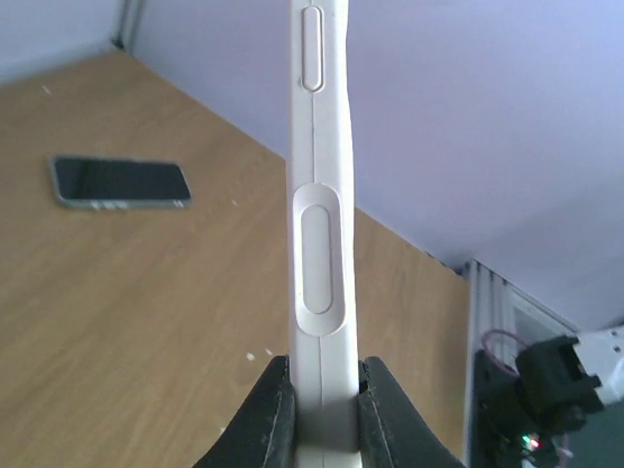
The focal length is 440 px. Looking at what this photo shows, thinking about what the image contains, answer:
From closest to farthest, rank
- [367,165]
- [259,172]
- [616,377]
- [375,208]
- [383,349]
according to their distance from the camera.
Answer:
1. [616,377]
2. [383,349]
3. [259,172]
4. [367,165]
5. [375,208]

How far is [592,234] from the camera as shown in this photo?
69.6cm

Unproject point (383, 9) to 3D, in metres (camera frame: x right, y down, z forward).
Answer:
(0.100, -0.315, 0.607)

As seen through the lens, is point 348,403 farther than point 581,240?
No

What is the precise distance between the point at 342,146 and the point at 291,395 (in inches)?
1.83

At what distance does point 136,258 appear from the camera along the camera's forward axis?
47.1 cm

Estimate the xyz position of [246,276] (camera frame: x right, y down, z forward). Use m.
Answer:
(-0.077, 0.050, 0.525)

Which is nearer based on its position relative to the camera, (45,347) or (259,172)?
(45,347)

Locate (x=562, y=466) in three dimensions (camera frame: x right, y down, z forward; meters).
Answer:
(0.322, 0.298, 0.553)

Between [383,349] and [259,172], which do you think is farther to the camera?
[259,172]

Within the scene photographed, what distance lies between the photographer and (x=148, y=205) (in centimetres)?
51.9

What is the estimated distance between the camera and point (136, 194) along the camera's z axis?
1.685 ft

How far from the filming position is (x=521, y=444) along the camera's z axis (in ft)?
1.743

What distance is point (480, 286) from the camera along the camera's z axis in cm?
75.3

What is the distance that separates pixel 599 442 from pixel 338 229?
2.459ft

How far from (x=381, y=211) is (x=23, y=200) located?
537 mm

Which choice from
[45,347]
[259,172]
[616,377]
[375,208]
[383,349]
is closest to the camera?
[45,347]

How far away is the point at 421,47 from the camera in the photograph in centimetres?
61.9

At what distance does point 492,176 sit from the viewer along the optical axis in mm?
692

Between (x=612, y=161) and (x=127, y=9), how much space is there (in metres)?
0.788

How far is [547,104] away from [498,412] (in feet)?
1.387

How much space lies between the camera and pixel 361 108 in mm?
691

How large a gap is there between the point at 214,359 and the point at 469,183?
489 millimetres
